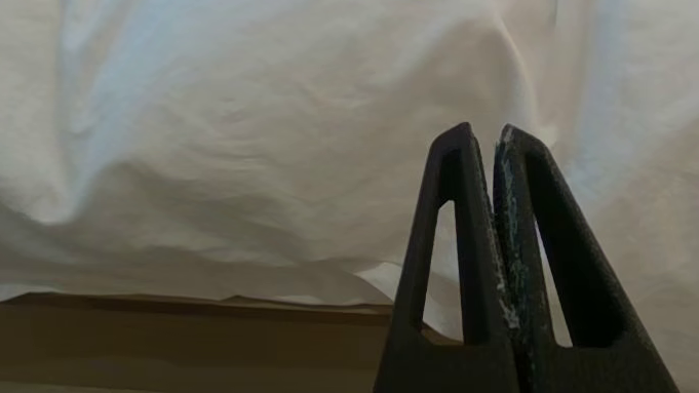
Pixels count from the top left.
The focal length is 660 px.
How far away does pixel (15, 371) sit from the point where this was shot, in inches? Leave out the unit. 33.7
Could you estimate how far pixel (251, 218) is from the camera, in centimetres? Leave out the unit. 38.4
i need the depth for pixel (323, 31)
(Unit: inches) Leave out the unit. 13.0
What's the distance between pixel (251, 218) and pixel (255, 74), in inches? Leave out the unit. 3.4
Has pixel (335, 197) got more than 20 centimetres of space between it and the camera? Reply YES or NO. YES
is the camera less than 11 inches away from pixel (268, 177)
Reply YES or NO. NO
